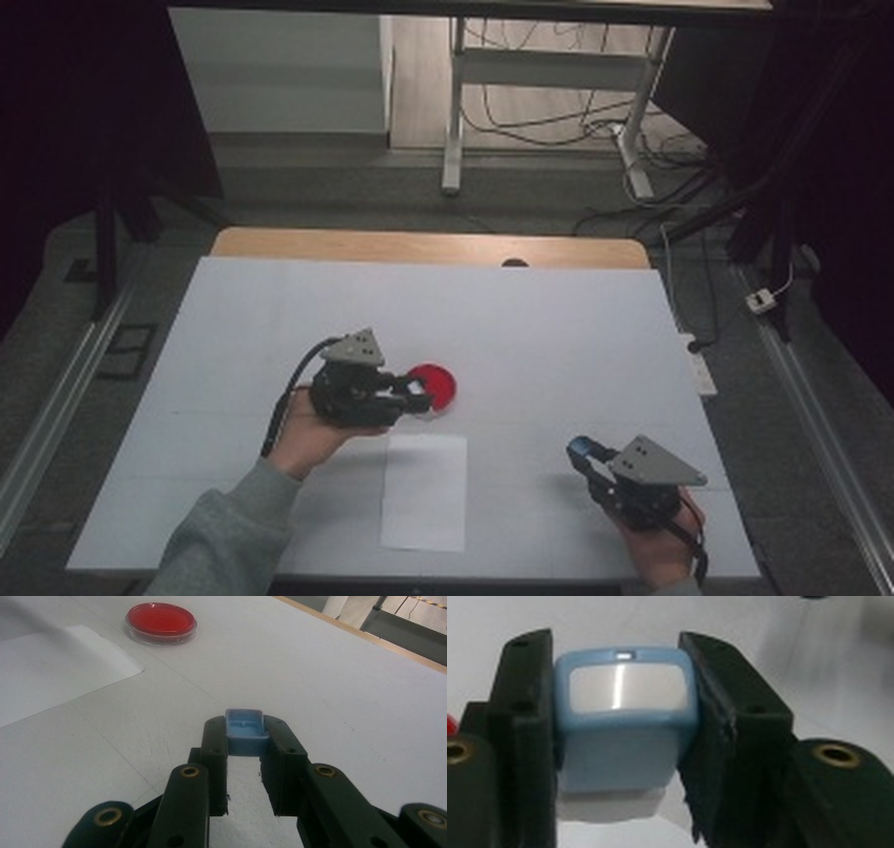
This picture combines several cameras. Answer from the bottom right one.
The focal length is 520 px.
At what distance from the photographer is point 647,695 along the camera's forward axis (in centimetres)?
9.4

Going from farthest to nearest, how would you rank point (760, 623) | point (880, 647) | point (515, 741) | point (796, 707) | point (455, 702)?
point (880, 647) → point (760, 623) → point (796, 707) → point (455, 702) → point (515, 741)

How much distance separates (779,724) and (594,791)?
0.04m

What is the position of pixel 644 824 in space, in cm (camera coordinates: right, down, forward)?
(-1.1, 4.3, 21.8)

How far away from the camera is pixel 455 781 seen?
6.6cm

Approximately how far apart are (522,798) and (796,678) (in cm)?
25.1

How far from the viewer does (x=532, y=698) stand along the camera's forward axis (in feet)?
0.27

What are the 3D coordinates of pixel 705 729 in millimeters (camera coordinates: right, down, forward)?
(6, 1, 95)

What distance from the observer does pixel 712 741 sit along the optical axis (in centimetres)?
9.2

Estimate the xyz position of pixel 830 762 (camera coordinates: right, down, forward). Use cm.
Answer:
(2.3, 0.6, 8.1)

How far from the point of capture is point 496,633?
252 millimetres

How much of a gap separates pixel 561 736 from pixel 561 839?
0.12m

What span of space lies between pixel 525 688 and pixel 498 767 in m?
0.01

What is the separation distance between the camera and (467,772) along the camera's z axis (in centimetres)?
6.8

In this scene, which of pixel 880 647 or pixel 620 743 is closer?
pixel 620 743

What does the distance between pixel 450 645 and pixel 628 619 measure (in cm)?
10.1

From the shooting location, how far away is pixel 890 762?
0.968ft

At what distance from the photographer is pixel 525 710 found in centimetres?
8.0

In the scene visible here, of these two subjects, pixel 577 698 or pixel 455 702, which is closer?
pixel 577 698

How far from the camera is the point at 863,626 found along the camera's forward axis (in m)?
0.37

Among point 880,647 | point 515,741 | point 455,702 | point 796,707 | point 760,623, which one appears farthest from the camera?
point 880,647

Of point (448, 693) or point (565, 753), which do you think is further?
point (448, 693)

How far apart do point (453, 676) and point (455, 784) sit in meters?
0.18
